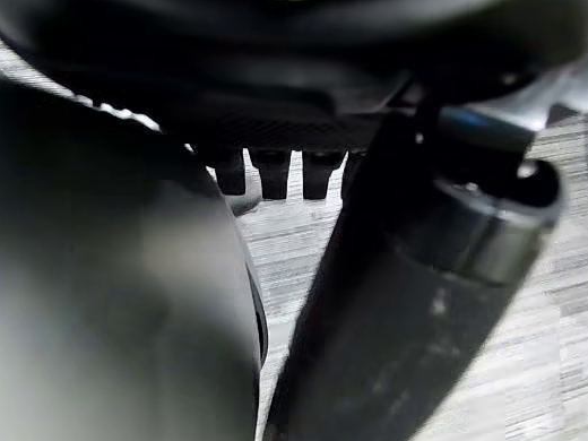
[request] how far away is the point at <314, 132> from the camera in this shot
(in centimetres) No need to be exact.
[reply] 8 centimetres.
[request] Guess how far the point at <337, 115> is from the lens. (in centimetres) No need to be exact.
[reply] 6 centimetres.
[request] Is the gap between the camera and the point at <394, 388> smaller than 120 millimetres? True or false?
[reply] True.
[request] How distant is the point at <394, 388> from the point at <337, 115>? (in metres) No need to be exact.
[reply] 0.05 metres.
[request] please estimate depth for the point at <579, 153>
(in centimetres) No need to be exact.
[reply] 77 centimetres.
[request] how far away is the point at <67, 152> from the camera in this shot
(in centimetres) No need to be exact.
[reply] 7 centimetres.
